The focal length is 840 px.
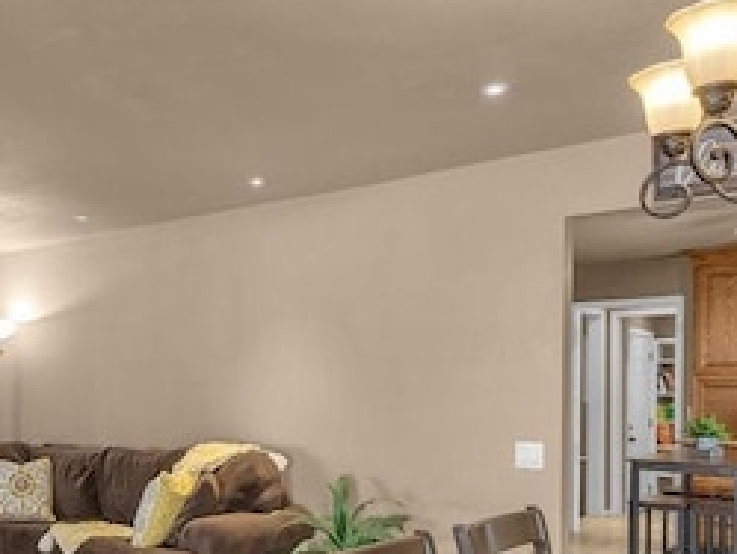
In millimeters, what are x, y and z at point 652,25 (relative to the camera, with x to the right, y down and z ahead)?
(825, -759, 3119)

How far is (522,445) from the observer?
445 centimetres

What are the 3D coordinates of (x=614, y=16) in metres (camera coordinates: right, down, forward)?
(0.69, -0.77, 3.02)

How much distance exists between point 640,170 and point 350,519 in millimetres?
2125

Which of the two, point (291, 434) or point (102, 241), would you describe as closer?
point (291, 434)

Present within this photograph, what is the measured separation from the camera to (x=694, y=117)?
236 centimetres

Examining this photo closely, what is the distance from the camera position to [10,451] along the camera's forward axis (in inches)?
217

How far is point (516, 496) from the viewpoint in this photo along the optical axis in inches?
175

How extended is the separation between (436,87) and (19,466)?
12.0 feet

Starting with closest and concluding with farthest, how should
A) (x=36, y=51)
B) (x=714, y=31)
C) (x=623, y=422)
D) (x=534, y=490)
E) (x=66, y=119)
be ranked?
(x=714, y=31) → (x=36, y=51) → (x=66, y=119) → (x=534, y=490) → (x=623, y=422)

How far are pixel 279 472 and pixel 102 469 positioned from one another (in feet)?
4.29

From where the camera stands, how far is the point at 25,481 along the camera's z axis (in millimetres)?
5139

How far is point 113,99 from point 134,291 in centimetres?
273

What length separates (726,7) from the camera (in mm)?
2005

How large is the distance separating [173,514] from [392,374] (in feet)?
4.75

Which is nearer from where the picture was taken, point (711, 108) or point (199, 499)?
point (711, 108)

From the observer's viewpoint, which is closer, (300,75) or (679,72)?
(679,72)

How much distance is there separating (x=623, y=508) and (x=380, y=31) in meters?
7.42

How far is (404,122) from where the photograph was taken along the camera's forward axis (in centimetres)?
395

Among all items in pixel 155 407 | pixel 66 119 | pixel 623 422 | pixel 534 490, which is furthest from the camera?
pixel 623 422

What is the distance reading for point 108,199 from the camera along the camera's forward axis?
16.4ft

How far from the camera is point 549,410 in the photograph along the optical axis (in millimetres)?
4413

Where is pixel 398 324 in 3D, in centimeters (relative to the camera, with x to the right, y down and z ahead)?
(12, 28, 486)
